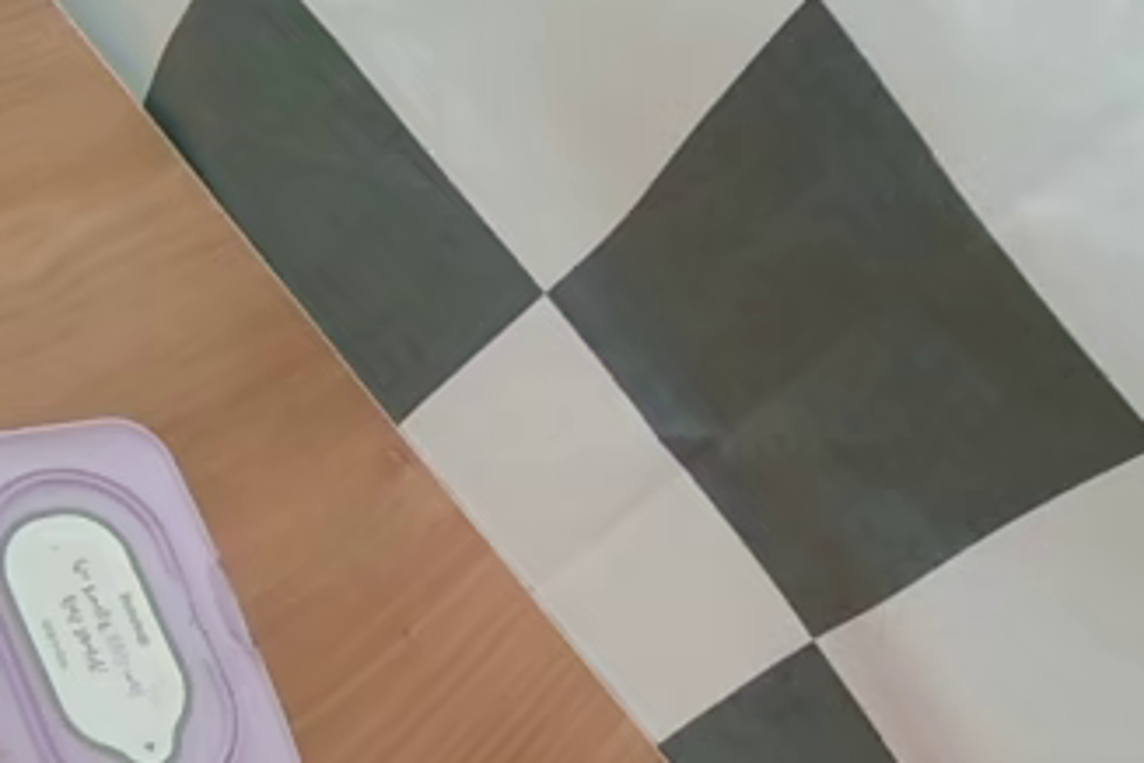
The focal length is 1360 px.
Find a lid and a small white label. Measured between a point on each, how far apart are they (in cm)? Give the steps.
Lid: pixel (134, 719), depth ≈ 32.2 cm
Small white label: pixel (85, 614), depth ≈ 32.4 cm
Offset across the image ≈ 2.8 cm
Depth offset = 32.4 − 32.2 = 0.2 cm
Straight-line distance = √(offset across the image² + depth offset²) = √(2.8² + 0.2²) = 2.8 cm
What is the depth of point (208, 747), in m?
0.331
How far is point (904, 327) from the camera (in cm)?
40.4
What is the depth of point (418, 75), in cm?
46.0
